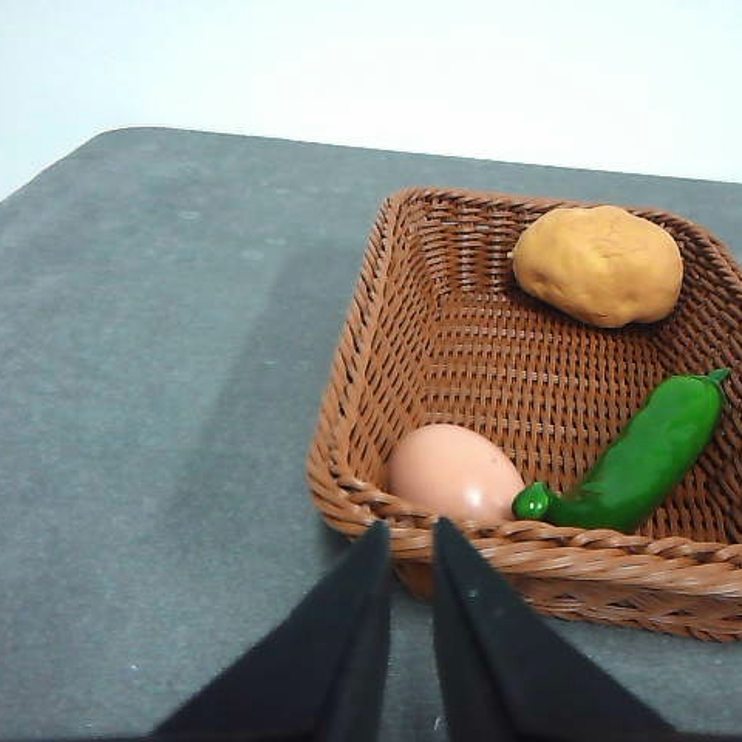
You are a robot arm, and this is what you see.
[request] What's the camera's distance to the green pepper? A rough figure will do.
[reply] Maybe 11 inches.
[request] Let me know whether the potato exceeds 5 inches in width.
[reply] no
[request] Estimate the actual length of the potato. A rough figure will do.
[reply] About 4 inches, I think.
[request] In the actual world, the egg at (455, 472) is how far from the potato at (597, 263)? A rough figure will do.
[reply] 7 inches
